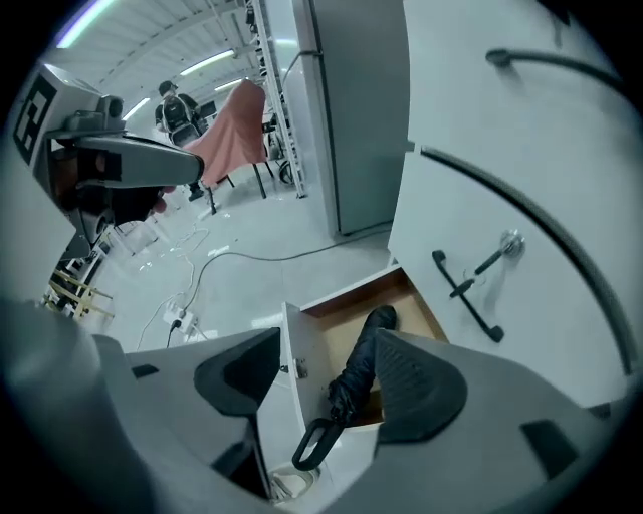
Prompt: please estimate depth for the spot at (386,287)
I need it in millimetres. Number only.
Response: 391

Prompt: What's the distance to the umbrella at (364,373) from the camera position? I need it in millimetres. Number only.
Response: 253

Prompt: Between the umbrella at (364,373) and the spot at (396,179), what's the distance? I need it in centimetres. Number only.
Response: 68.2

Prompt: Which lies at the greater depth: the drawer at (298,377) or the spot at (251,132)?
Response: spot at (251,132)

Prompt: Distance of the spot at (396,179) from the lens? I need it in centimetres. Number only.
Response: 56.7

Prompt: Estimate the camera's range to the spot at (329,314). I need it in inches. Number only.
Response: 17.3

